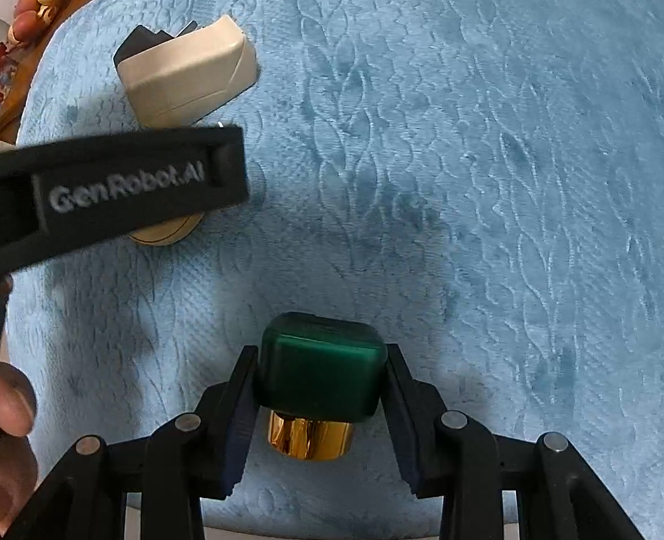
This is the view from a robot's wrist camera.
the point at <571, 380> distance from lens = 11 cm
the point at <499, 486> distance from lens = 5 cm
the point at <361, 55> distance from lens = 14 cm
the point at <510, 298> distance from lens = 12 cm
the point at <331, 182> distance from lens = 14 cm
the point at <445, 197> distance from lens = 13 cm
true distance the point at <361, 55> to the point at <324, 249> = 9 cm
the point at <324, 249> range from camera = 14 cm
